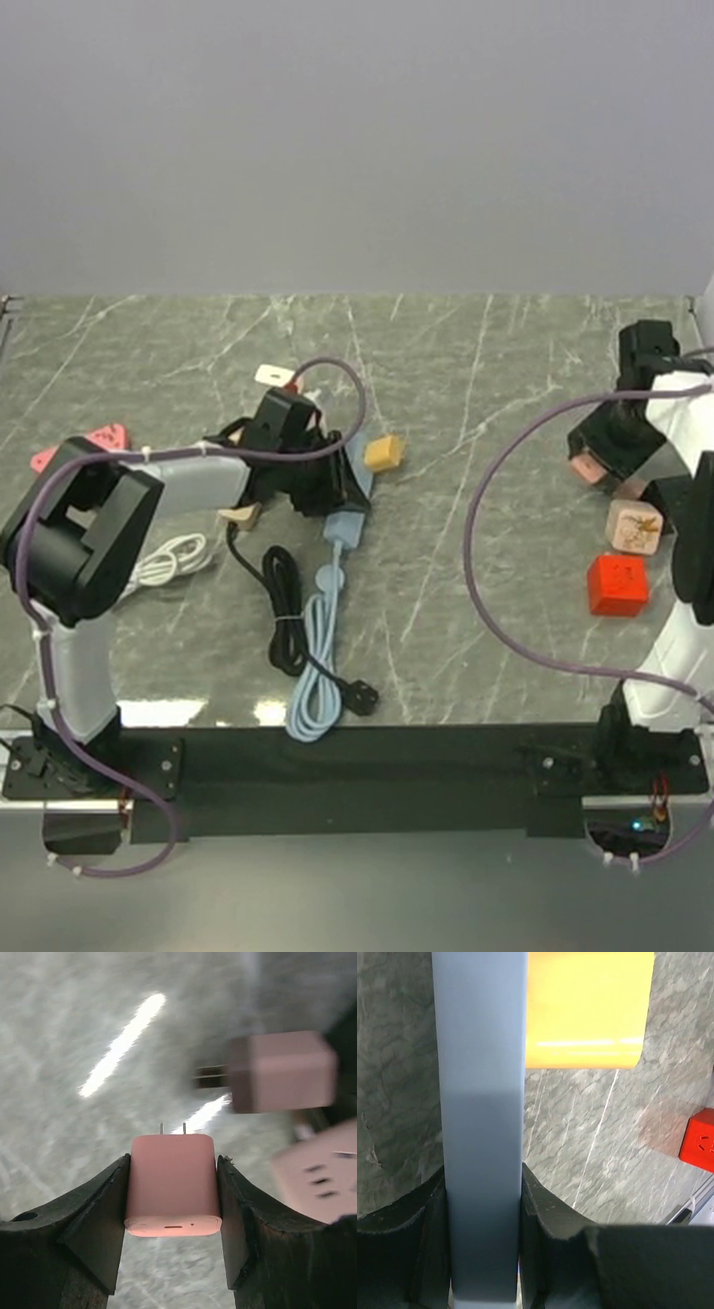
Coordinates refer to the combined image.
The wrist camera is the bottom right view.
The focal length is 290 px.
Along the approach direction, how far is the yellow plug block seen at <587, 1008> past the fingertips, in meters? approximately 0.019 meters
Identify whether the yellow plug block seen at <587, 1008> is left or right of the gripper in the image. right
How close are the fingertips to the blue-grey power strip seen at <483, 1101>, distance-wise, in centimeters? approximately 6.5 centimeters
